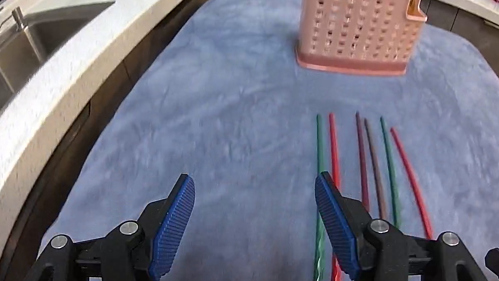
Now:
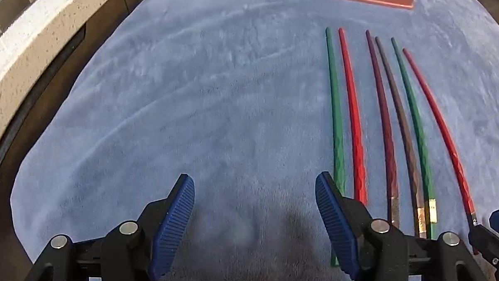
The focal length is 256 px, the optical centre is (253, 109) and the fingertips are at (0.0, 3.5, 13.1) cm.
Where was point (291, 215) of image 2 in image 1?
out of view
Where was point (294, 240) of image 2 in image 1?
out of view
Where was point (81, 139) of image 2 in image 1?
[96, 222]
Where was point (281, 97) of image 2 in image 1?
[272, 192]
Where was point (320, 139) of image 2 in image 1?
[305, 232]
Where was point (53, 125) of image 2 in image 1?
[68, 206]
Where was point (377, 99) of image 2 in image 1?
[360, 188]
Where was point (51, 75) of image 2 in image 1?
[61, 152]
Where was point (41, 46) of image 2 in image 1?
[50, 128]
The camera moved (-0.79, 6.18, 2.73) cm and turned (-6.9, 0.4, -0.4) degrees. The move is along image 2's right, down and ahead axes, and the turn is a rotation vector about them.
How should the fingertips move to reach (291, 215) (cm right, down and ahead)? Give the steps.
In image 1: out of view, so can't triangulate
Estimated depth ≈ 16.0 cm
Right of the camera ≈ 2.5 cm
Down from the camera ≈ 7.1 cm
Offset = (right, down, depth) − fingertips = (2.5, 7.1, 16.0) − (0.0, 3.5, 13.1) = (2.5, 3.6, 2.9) cm
Would closing now pinch that exact spot? no
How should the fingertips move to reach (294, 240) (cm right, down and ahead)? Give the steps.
In image 1: out of view, so can't triangulate
Estimated depth ≈ 15.0 cm
Right of the camera ≈ 2.7 cm
Down from the camera ≈ 8.5 cm
Offset = (right, down, depth) − fingertips = (2.7, 8.5, 15.0) − (0.0, 3.5, 13.1) = (2.7, 5.0, 1.9) cm
Would closing now pinch that exact spot? no
